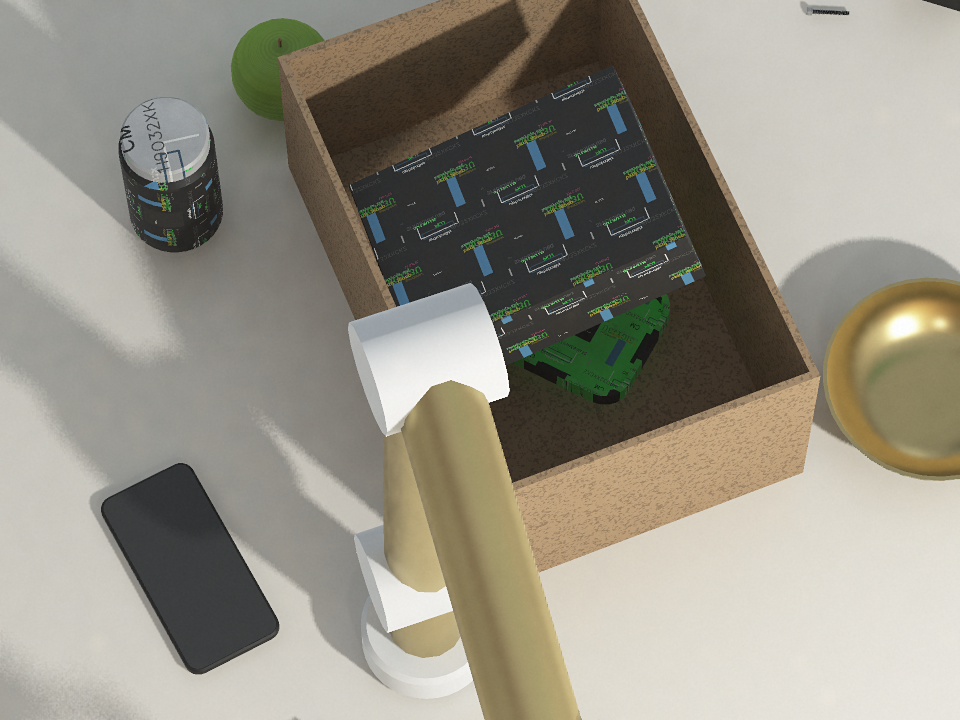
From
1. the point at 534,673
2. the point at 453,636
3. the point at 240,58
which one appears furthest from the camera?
the point at 240,58

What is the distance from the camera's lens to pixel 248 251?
299.7 centimetres

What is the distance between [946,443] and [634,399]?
23.2cm

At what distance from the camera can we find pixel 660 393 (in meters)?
2.94

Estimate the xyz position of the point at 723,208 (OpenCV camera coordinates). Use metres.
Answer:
(0.174, -0.108, 2.840)

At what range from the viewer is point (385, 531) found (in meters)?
2.65

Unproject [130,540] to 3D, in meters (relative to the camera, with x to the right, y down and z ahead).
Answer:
(-0.254, 0.131, 2.889)

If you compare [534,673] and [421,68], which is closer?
[534,673]

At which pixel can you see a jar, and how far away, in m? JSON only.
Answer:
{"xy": [170, 174], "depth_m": 2.883}

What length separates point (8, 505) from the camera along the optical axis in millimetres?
2910

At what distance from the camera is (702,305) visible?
9.756ft

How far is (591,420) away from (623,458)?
0.592 feet

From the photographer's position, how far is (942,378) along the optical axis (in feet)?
9.67

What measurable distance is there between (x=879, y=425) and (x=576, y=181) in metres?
0.32

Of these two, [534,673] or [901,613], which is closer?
[534,673]

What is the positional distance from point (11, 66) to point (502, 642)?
0.93 m

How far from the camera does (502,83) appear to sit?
3032 millimetres

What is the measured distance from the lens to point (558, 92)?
9.310 ft

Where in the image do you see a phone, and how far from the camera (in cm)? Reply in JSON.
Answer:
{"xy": [190, 568], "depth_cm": 287.9}
